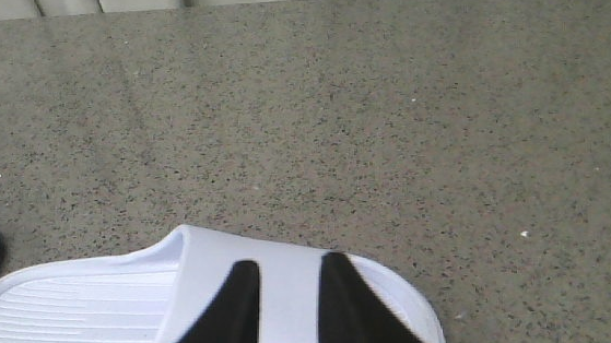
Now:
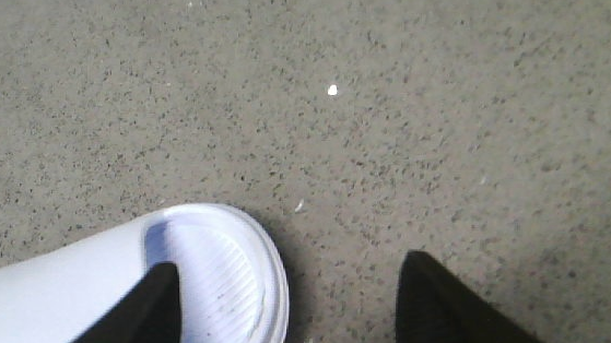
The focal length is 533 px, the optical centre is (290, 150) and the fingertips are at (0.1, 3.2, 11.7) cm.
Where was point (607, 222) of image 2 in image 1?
out of view
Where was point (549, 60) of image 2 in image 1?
out of view
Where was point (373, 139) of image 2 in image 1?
[550, 295]
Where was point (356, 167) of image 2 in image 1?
[526, 310]
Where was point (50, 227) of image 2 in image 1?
[234, 217]
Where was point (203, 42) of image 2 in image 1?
[416, 135]
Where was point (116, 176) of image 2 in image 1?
[303, 205]
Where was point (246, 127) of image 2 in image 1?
[432, 224]
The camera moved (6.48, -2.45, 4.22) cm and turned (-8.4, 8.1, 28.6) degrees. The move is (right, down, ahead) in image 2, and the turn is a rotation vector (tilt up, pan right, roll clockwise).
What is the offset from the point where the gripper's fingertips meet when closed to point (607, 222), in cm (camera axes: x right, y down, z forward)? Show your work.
In image 1: out of view, so can't triangulate
Estimated depth ≈ 20.3 cm
Right of the camera ≈ 11.9 cm
Down from the camera ≈ 2.7 cm
From the fingertips = (right, down, depth) - fingertips = (11.9, 2.7, 20.3) - (0.1, 3.2, 11.7) = (11.8, -0.5, 8.6) cm
Is that point where the fingertips would close? no
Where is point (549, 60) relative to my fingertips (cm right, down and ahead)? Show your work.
In image 1: out of view, so can't triangulate
Estimated depth ≈ 25.1 cm
Right of the camera ≈ 12.0 cm
Down from the camera ≈ -4.2 cm
From the fingertips = (right, down, depth) - fingertips = (12.0, -4.2, 25.1) - (0.1, 3.2, 11.7) = (11.9, -7.4, 13.4) cm
Is that point where the fingertips would close? no
